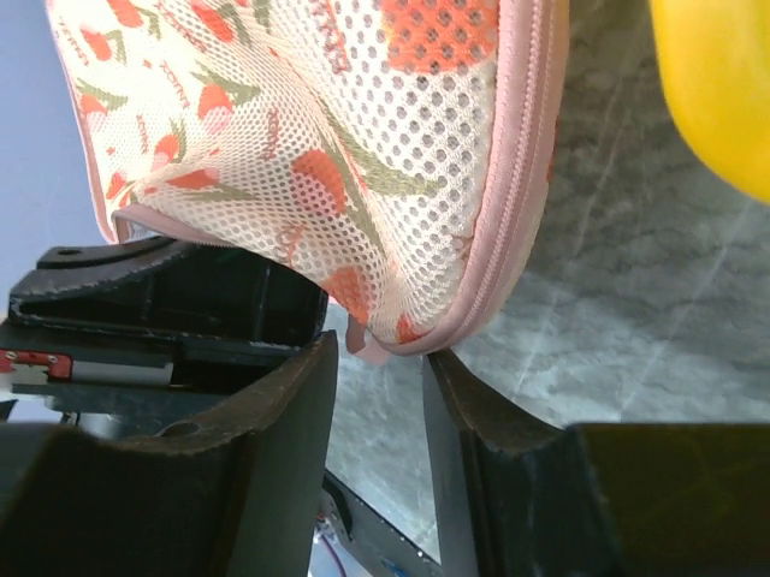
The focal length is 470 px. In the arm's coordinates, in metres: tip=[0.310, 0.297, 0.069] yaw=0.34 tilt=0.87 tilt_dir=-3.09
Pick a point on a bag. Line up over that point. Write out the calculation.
Bag: at (362, 143)
Where the gripper would land: (489, 277)
Error right in the picture: about -0.003 m
Error up in the picture: about 0.065 m
Picture right, in the arm's axes = (cos(yaw), sin(yaw)) = (cos(0.34), sin(0.34)) = (0.943, 0.333)
Picture up, in the arm's axes = (-sin(yaw), cos(yaw)) = (-0.333, 0.943)
Move = error right * picture right + error up * picture up = -0.003 * (0.943, 0.333) + 0.065 * (-0.333, 0.943) = (-0.024, 0.060) m
New position = tip + move = (0.310, 0.297) + (-0.024, 0.060) = (0.286, 0.357) m
Length of the move = sqrt((-0.024)^2 + 0.060^2) = 0.065 m
Lined up already (within 0.02 m)? 0.065 >= 0.02, so no
